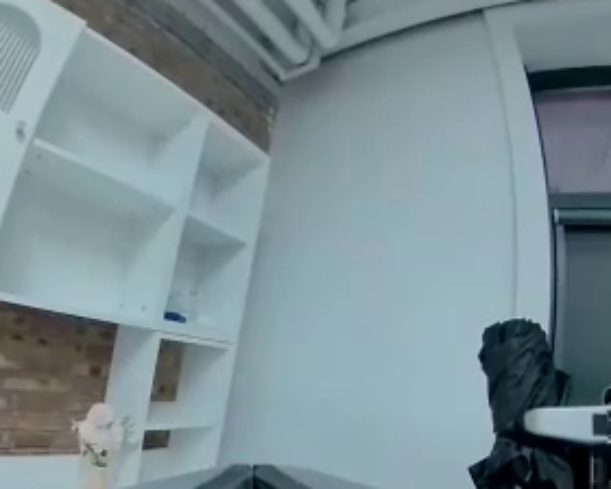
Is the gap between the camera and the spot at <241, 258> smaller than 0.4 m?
no
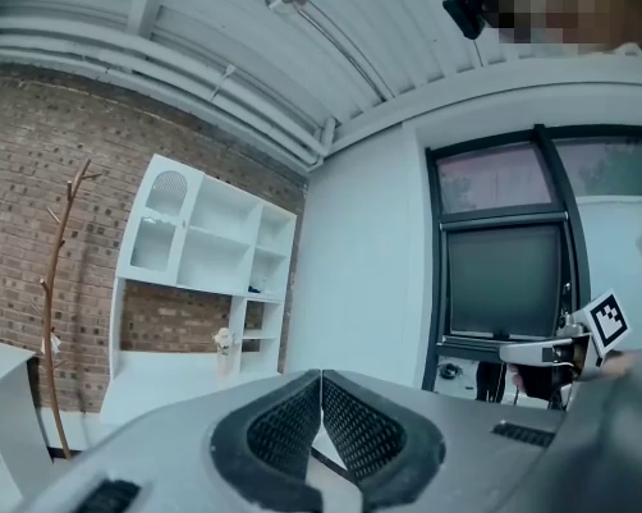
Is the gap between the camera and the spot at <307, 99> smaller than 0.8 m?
no
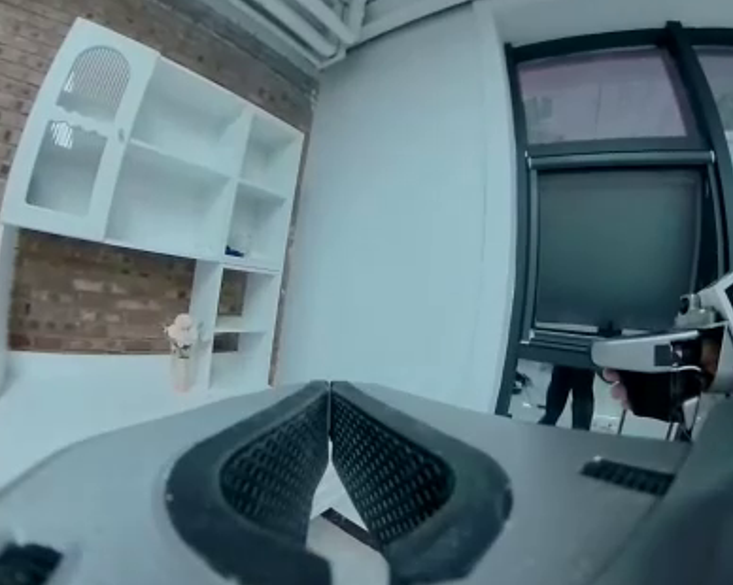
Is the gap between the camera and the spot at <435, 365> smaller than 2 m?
yes
